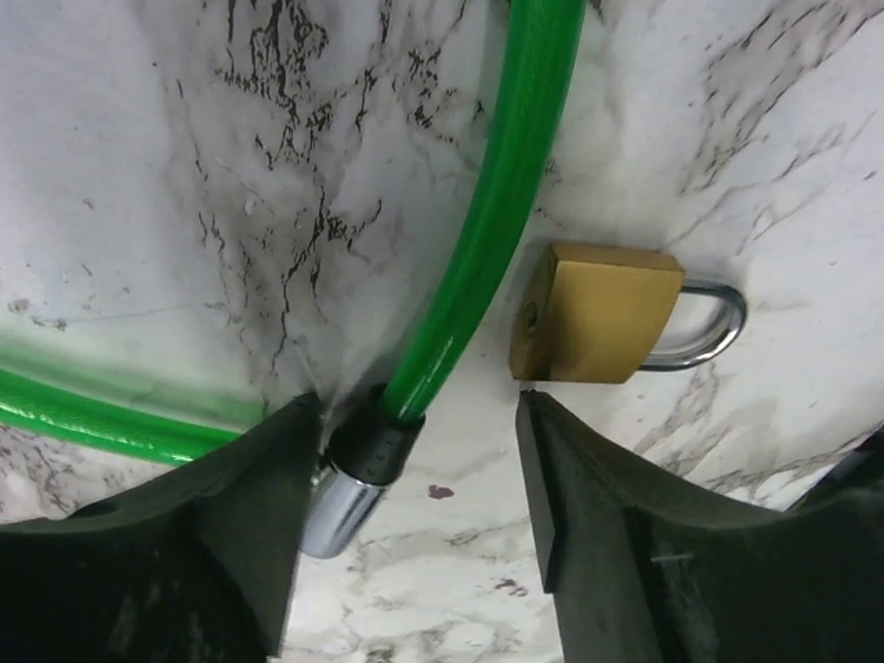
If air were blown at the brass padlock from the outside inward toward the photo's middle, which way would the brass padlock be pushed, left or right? left
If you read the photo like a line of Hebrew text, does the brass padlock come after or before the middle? before
